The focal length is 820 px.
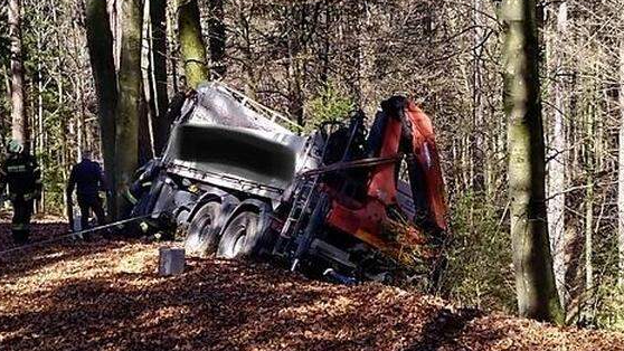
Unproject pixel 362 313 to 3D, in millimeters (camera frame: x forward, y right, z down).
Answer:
(8307, 509, 1403)

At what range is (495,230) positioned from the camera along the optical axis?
11.5 metres

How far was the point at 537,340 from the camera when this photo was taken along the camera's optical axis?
7.51 m

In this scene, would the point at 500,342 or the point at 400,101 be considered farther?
the point at 400,101

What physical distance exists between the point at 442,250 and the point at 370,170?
4.80ft

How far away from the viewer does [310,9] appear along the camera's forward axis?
66.7 feet

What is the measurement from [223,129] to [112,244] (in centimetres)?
251

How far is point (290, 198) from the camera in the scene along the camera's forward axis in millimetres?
11221

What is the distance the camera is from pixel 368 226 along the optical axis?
11286mm

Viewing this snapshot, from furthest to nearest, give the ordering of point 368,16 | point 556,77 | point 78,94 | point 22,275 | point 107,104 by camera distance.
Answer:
point 78,94
point 368,16
point 556,77
point 107,104
point 22,275

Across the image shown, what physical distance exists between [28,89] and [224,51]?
63.7 feet

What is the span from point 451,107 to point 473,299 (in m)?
12.7

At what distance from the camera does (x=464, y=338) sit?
755 cm

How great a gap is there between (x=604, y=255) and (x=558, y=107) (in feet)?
10.5

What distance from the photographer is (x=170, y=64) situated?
75.2 ft

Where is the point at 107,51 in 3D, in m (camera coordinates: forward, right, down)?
(14.25, -3.56, -2.14)

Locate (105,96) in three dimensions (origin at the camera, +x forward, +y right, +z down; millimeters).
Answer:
(14225, -3606, -1370)

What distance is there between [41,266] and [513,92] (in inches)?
258

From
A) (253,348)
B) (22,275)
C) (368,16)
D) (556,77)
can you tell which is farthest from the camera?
(368,16)

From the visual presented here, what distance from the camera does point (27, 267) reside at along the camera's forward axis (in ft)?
36.0

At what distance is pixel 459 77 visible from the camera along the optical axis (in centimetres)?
2135

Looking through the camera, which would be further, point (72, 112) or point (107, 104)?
point (72, 112)

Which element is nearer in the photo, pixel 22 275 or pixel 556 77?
pixel 22 275
